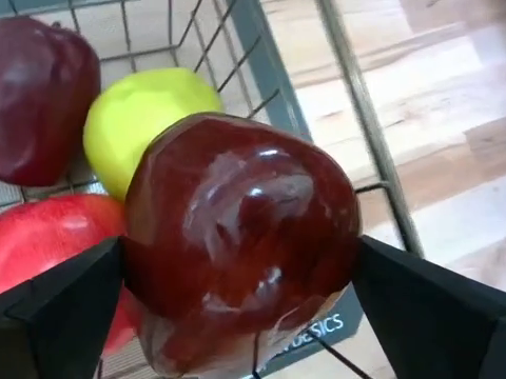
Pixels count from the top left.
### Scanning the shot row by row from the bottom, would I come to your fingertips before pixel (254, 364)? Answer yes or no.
No

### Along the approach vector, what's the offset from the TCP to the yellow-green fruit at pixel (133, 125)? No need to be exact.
5 centimeters

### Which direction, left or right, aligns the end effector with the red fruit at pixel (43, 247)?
Left

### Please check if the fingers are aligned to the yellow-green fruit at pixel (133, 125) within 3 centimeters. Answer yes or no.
No

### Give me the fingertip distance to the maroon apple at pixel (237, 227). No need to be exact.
3 centimeters

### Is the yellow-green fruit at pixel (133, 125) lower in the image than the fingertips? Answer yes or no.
No

